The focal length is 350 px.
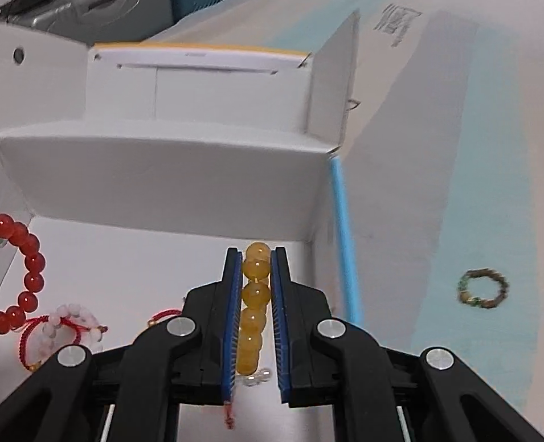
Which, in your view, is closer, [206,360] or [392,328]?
[206,360]

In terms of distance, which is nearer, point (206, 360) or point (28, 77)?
point (206, 360)

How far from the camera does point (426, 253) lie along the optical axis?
35.3 centimetres

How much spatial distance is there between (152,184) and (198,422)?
0.681 feet

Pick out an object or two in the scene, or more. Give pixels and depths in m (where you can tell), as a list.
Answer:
- red round-bead bracelet [3,269]
- striped mattress [506,156]: 0.484 m

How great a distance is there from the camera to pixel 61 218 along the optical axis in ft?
1.139

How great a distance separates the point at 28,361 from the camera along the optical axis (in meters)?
0.246

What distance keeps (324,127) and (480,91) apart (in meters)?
0.517

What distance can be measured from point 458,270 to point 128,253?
13.56 inches

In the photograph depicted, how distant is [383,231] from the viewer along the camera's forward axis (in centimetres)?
37.2

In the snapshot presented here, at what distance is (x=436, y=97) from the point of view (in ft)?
1.939

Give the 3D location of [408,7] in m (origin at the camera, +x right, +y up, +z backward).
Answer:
(0.424, 0.626, -0.858)

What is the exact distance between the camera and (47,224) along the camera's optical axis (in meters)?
0.343

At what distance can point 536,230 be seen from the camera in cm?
38.1

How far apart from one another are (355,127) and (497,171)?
23.7 cm

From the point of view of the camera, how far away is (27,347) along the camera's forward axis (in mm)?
254

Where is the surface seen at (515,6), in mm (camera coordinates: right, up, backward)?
(797, 643, -760)

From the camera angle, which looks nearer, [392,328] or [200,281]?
[392,328]
